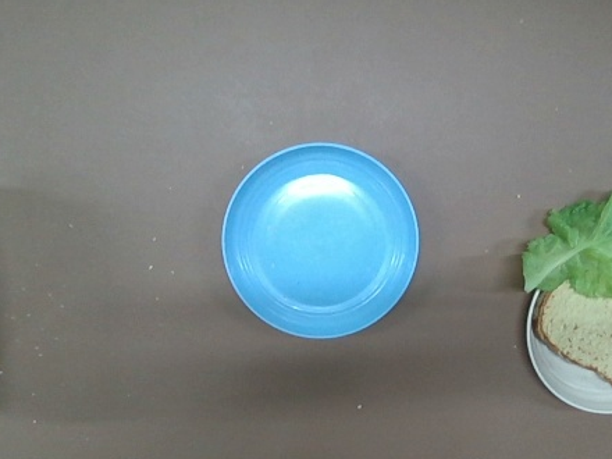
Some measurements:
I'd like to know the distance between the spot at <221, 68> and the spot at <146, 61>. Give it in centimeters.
Around 7.5 centimeters.

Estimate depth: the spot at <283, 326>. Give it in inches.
Around 22.0 inches.

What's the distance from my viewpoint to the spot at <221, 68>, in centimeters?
Around 56.0 centimeters.

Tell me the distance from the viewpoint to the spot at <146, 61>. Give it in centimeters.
Around 56.0 centimeters.

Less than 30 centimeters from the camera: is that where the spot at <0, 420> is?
No.

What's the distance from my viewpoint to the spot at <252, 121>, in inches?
Around 22.2 inches.

